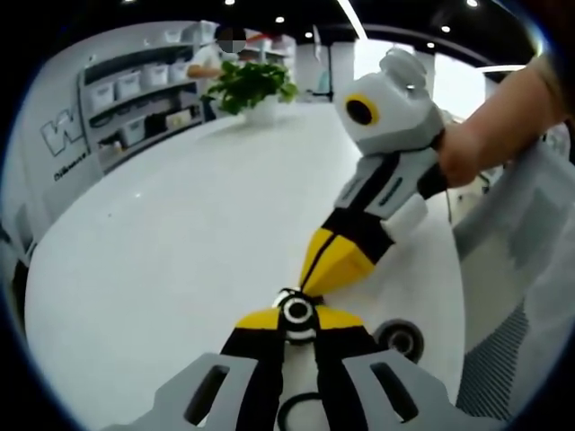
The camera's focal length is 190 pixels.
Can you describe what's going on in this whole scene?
On a white table, a gripper with yellow-and-black fingers holds a small ring-shaped part while a second, similar hand-held device reaches toward the same part. Another dark ring-shaped part sits on the table nearby. In the background there is a leafy green plant and shelves with white bins along the wall.
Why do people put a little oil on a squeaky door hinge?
To reduce friction and stop the squeak.
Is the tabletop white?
Yes, it's white.
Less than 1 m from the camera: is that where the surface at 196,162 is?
Yes.
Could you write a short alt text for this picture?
Two yellow-tipped grippers meet at a small ring-shaped part on a white table.
